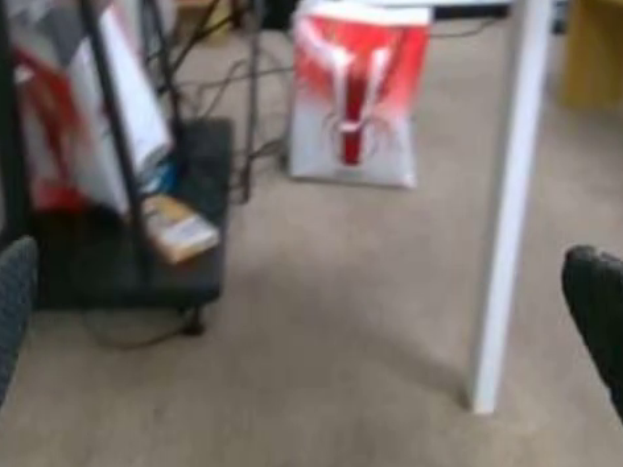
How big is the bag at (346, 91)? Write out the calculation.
Real size ≈ 26.2 cm
Edge pixels: (295, 87), (413, 98)
Size in the image = sqrt((413 - 295)^2 + (98 - 87)^2) = 119 px
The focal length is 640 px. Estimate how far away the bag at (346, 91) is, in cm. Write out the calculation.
Depth = focal length * real size / size in the image = 640 * 26.2 / 119 = 140.9 cm
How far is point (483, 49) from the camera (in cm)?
244.2
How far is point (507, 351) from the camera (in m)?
0.995
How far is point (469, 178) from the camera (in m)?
1.511
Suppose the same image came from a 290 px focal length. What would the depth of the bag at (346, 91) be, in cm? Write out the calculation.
Depth = focal length * real size / size in the image = 290 * 26.2 / 119 = 63.8 cm
